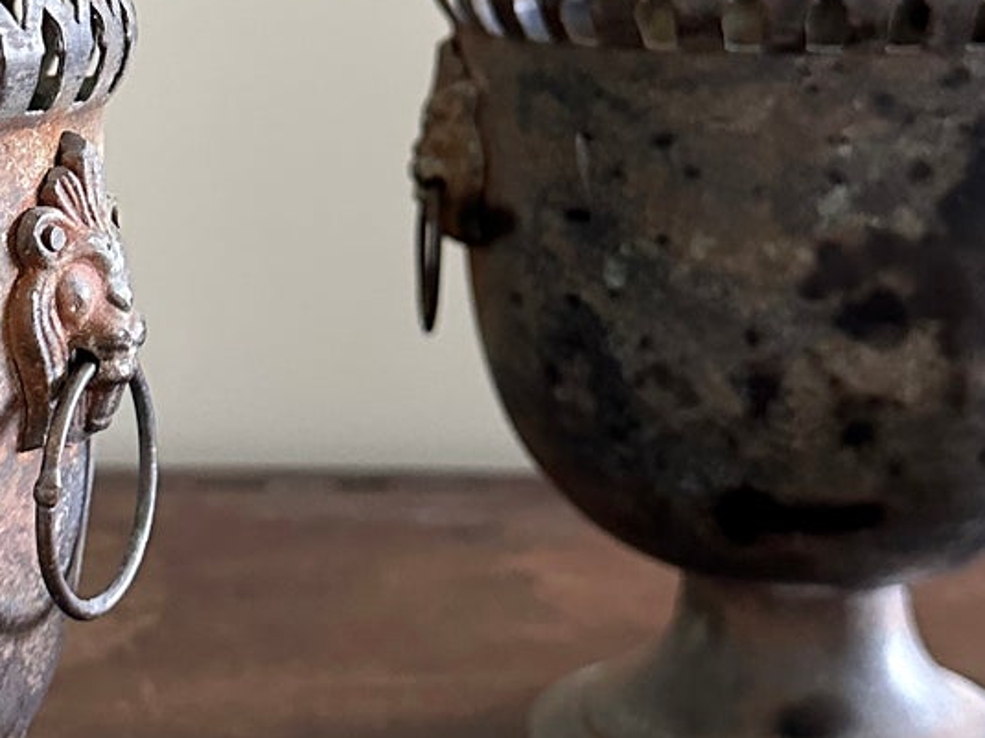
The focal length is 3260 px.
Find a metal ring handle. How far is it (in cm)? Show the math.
Position in the image: (61, 488)
Edges: (78, 617), (94, 365)
Span in pixels = sqrt((94 - 78)**2 + (617 - 365)**2) = 253 px
True span ~ 3.2 cm
Depth = focal length * true span / span in pixels = 3260 * 3.2 / 253 = 41.2 cm
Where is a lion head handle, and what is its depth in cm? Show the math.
Position in the image: (70, 291)
Edges: (37, 444), (74, 135)
Span in pixels = sqrt((74 - 37)**2 + (444 - 135)**2) = 311 px
True span ~ 3.9 cm
Depth = focal length * true span / span in pixels = 3260 * 3.9 / 311 = 40.9 cm
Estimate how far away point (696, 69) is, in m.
0.508
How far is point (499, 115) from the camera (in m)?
0.536
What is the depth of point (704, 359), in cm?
51.6
